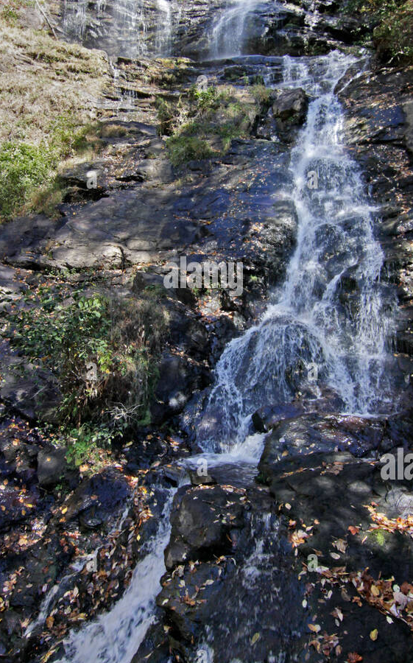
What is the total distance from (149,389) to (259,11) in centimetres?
2121

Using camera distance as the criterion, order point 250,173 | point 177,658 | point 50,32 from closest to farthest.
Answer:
point 177,658 < point 250,173 < point 50,32

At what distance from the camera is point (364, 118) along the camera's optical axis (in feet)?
41.7

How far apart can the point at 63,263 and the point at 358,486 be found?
24.3 ft

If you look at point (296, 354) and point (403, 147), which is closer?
point (296, 354)

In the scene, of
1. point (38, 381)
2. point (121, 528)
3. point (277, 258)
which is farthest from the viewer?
point (277, 258)

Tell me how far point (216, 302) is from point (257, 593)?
5.65m

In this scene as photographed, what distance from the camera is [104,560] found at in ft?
18.0

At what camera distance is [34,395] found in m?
6.98

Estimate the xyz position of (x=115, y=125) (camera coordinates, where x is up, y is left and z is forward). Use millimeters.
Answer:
(7030, 3068, 14066)

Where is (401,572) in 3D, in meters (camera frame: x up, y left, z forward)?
(-2.29, -1.87, 4.21)

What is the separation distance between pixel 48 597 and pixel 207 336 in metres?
4.86

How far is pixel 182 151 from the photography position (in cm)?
1277

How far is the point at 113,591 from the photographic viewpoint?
5.17m

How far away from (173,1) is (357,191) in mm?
19786

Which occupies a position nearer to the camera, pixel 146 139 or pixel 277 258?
pixel 277 258

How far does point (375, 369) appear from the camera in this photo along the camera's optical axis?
7637mm

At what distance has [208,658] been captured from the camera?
13.6 ft

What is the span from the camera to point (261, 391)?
785 cm

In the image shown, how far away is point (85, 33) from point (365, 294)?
20838 mm

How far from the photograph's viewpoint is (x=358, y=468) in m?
5.50

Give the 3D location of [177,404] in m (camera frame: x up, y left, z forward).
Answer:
(-1.26, 0.52, 7.58)

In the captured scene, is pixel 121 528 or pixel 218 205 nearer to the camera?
pixel 121 528
